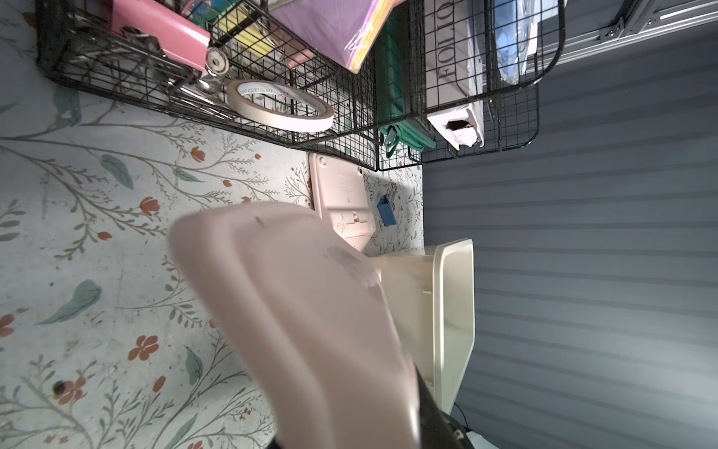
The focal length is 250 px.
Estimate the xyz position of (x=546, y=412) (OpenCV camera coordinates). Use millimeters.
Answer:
(484, 454, 647)

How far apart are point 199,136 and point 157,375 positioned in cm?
17.3

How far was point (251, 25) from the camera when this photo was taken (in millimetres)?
198

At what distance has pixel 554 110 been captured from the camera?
62.8 centimetres

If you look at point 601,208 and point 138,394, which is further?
point 601,208

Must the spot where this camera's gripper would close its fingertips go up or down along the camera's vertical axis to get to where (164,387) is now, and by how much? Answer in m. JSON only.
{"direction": "down", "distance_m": 0.062}

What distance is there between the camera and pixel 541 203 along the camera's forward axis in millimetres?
645

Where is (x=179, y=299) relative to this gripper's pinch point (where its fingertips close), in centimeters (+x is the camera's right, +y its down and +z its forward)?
(-13.8, 0.4, 9.9)

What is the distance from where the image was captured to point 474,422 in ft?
2.402

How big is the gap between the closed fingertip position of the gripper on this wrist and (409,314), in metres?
0.261

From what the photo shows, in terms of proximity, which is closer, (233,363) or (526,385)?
(233,363)

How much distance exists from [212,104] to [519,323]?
0.797m

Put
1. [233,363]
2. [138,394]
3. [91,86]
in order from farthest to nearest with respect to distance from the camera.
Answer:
[233,363]
[138,394]
[91,86]

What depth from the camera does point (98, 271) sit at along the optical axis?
0.515ft

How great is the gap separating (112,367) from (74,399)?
0.019 meters

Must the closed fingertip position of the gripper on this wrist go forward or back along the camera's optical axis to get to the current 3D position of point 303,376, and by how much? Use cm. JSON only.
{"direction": "back", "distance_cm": 1.9}

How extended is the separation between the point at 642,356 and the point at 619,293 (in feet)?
0.434

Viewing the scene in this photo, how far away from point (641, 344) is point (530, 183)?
1.325 feet

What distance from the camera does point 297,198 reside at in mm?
305

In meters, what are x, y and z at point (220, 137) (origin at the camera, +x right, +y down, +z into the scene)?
(-0.122, -0.072, 0.223)

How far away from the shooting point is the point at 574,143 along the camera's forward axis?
61.0 centimetres

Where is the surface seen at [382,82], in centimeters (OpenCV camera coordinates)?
(2.6, -14.0, 26.5)

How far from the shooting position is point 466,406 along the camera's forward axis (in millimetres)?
743

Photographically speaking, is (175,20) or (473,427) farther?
(473,427)

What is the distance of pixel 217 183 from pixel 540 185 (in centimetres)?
72.9

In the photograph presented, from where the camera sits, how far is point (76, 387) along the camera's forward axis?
14.8 cm

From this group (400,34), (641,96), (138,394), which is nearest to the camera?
(138,394)
